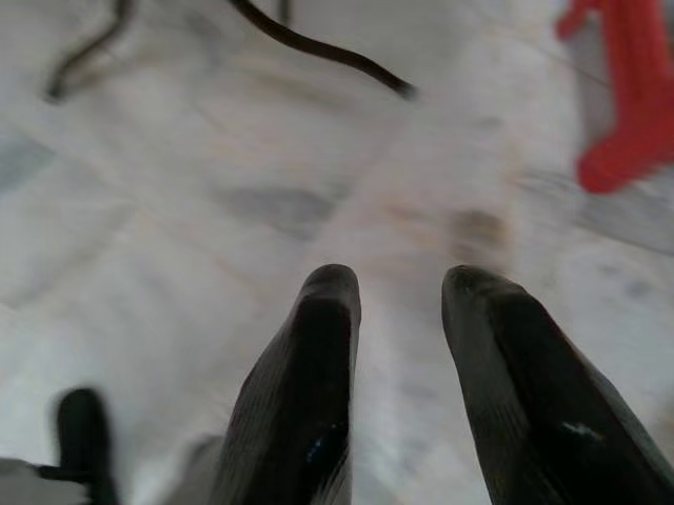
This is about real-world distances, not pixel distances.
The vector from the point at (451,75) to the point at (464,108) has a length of 7.1 cm.
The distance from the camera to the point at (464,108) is 76.5 cm.
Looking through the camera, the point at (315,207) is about 72.1 cm away.
